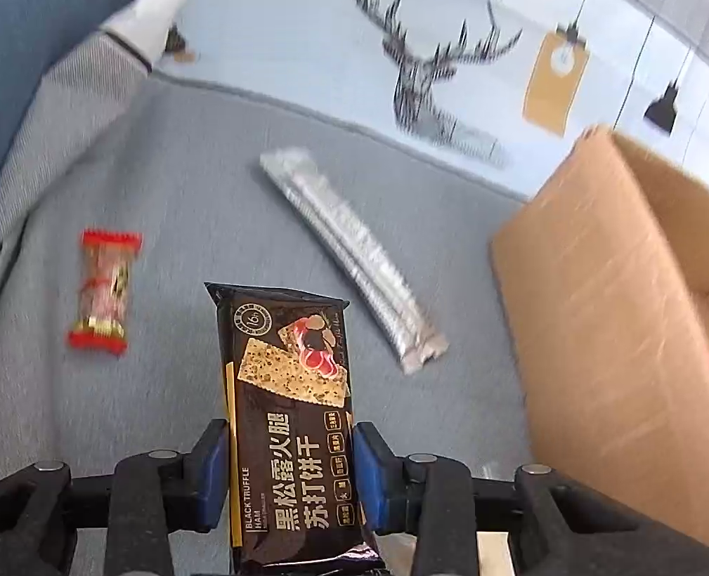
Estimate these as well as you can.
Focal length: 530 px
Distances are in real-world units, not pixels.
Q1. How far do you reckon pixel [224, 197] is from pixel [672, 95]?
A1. The distance of pixel [224, 197] from pixel [672, 95] is about 22.4 in.

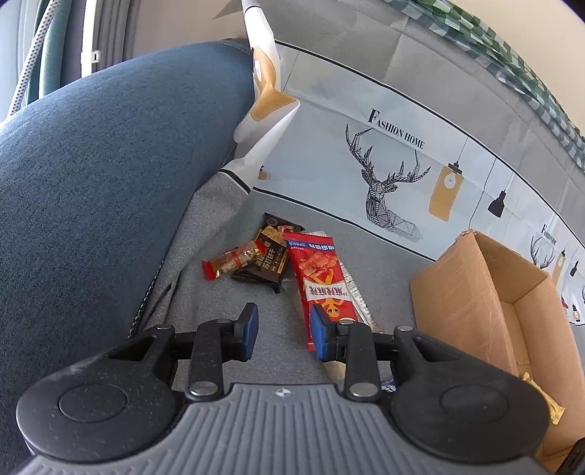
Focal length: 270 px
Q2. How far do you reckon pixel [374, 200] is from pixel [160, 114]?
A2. The distance of pixel [374, 200] from pixel [160, 114] is about 15.4 in.

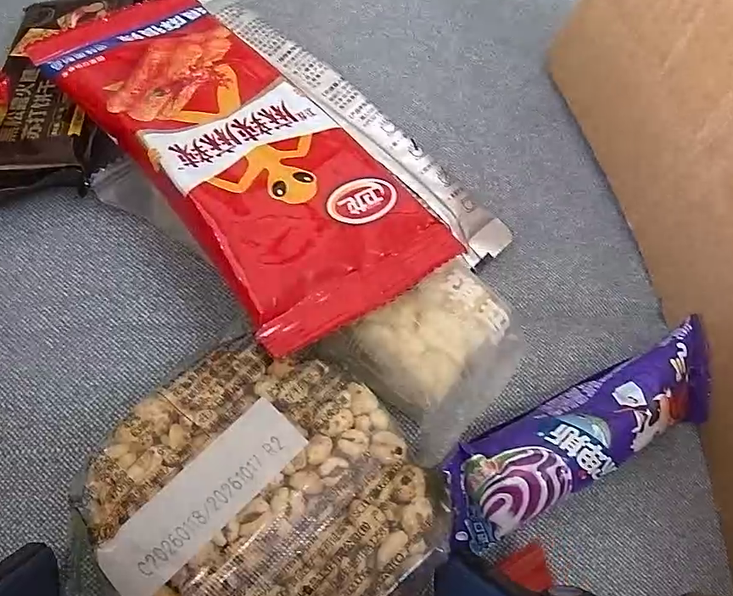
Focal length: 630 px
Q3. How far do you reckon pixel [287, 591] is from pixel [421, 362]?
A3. The distance of pixel [287, 591] from pixel [421, 362] is about 2.7 in.

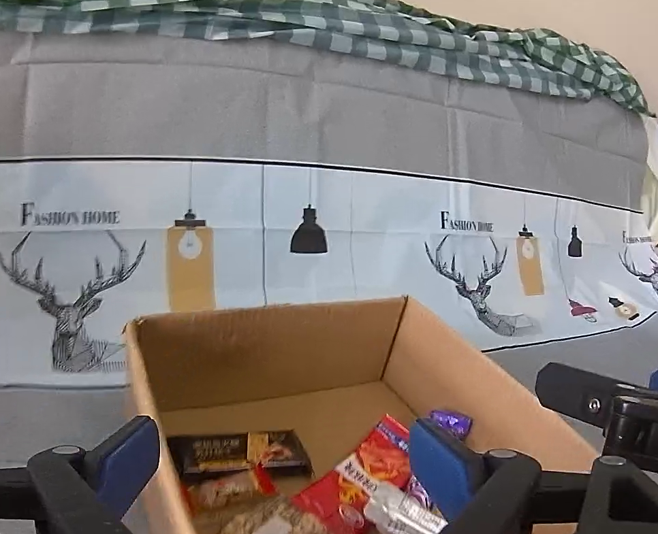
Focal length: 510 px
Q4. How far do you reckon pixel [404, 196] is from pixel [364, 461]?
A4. The distance of pixel [404, 196] from pixel [364, 461] is about 18.3 in.

